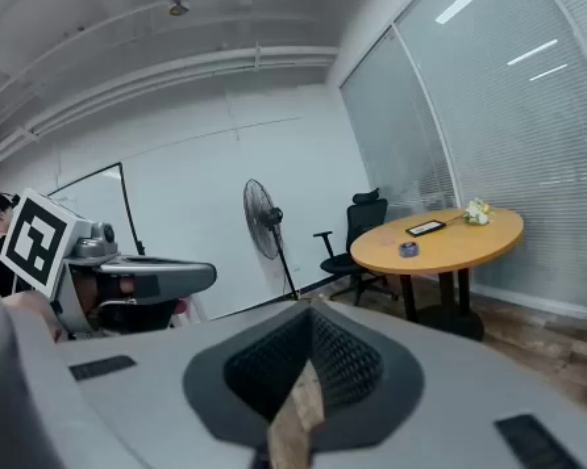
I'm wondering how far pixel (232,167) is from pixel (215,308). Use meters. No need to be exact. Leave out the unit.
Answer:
1.6
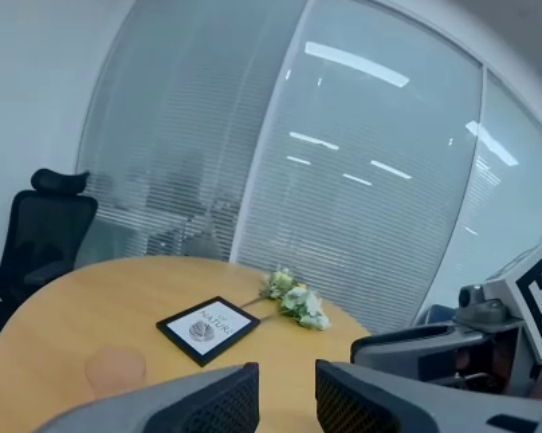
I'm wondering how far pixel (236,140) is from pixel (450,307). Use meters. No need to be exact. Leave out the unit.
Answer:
1.5
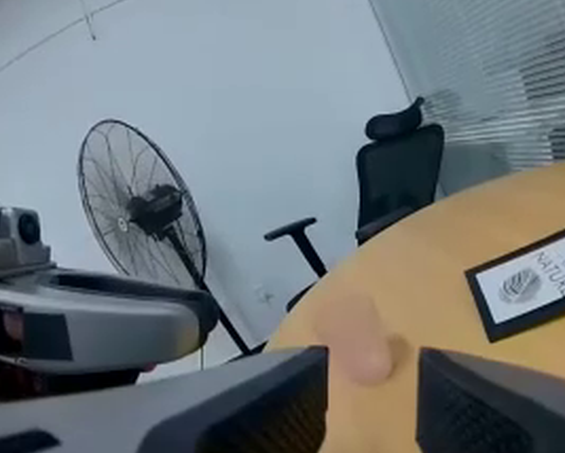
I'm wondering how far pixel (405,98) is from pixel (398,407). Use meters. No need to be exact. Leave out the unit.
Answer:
1.5
